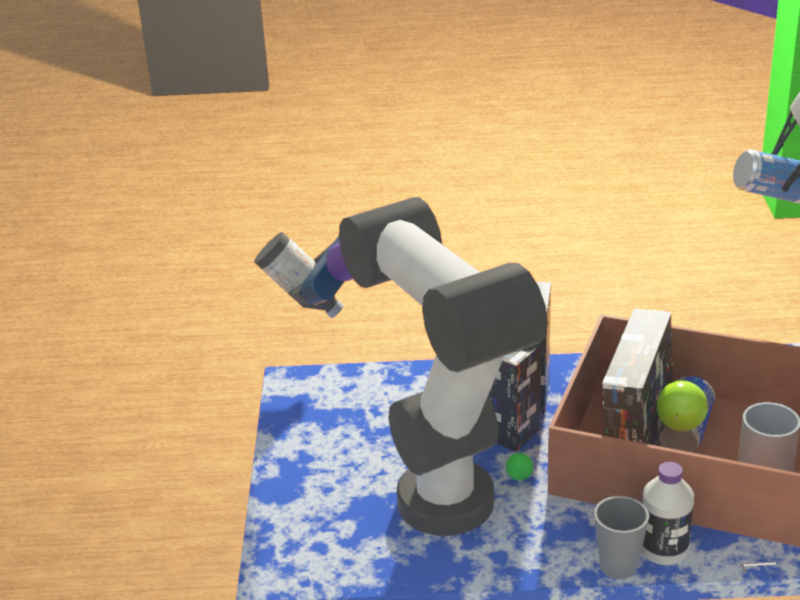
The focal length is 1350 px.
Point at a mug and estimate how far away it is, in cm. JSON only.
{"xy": [769, 436], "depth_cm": 184.1}
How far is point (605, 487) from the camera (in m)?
1.879
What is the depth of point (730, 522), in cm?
183.2
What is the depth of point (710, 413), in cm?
205.9
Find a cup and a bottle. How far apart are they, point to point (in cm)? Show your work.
Cup: pixel (620, 535), depth ~ 172.1 cm
Bottle: pixel (668, 516), depth ~ 174.8 cm
Difference across the image ~ 7.0 cm
Depth difference = 174.8 - 172.1 = 2.7 cm
Straight-line distance = sqrt(difference across the image**2 + depth difference**2) = sqrt(7.0**2 + 2.7**2) = 7.5 cm
